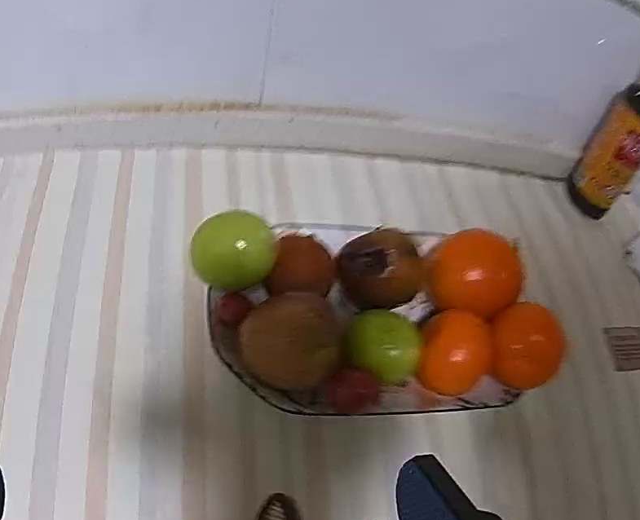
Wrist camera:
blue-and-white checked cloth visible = no
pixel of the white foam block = no white foam block in view
